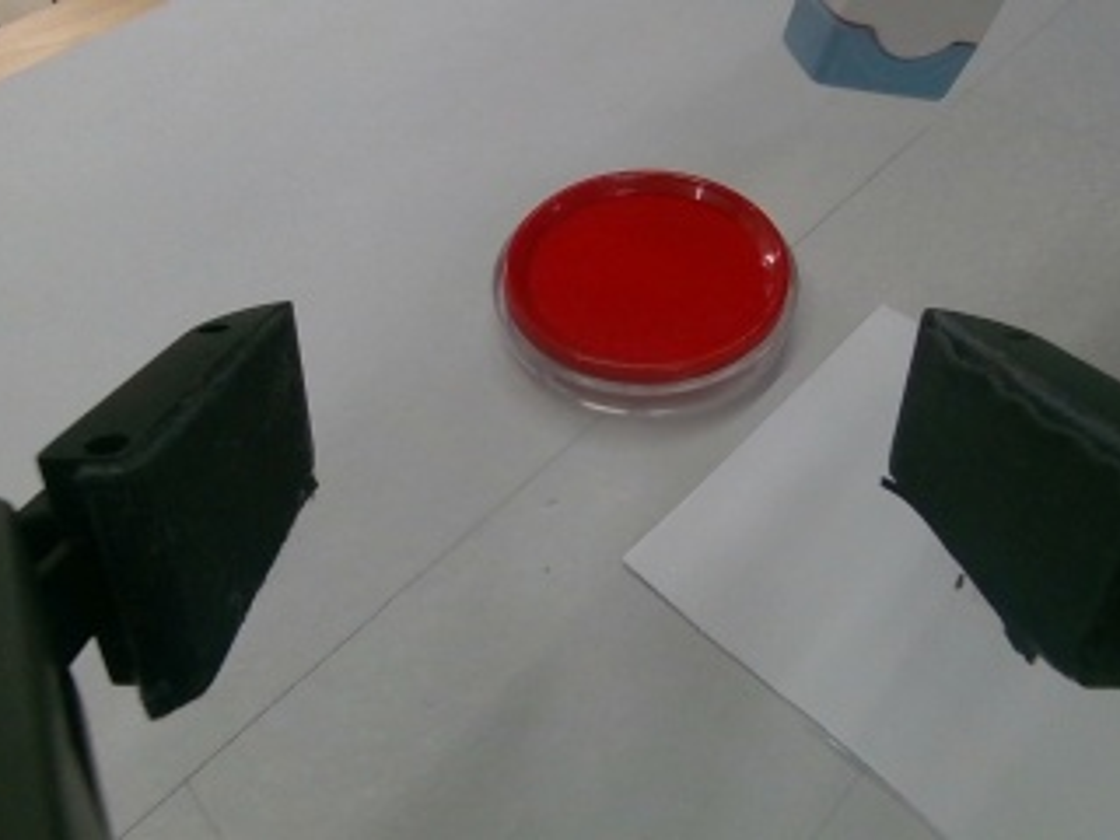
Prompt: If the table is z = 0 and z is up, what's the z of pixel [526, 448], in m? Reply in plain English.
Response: It's 0.000 metres up.

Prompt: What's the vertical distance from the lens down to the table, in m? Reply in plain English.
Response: The camera is at 0.159 metres.

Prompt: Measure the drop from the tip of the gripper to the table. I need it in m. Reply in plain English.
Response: I'd estimate 0.073 metres.

